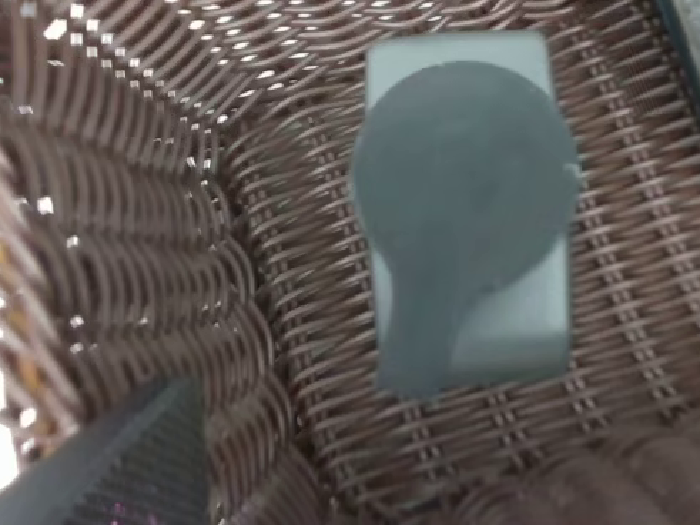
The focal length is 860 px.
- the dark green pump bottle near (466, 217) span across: 3.2 centimeters
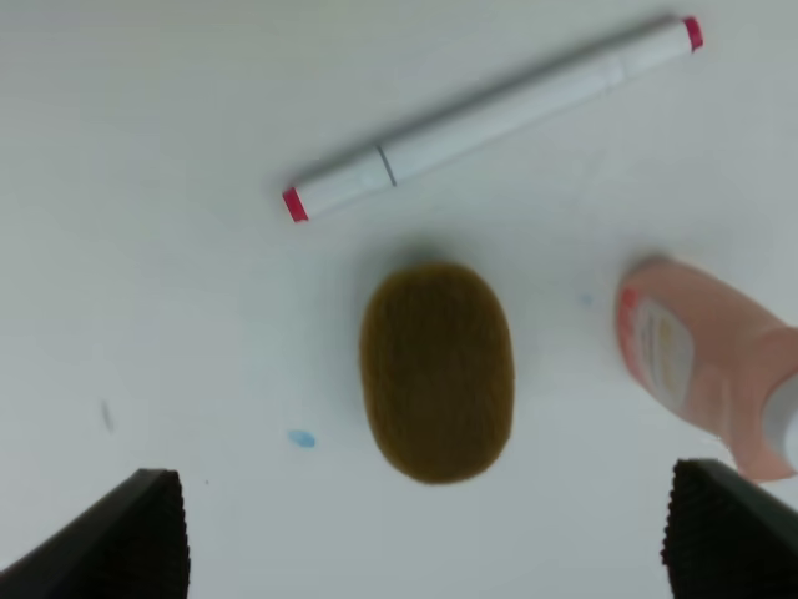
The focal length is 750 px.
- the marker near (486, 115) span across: 1.3 centimeters
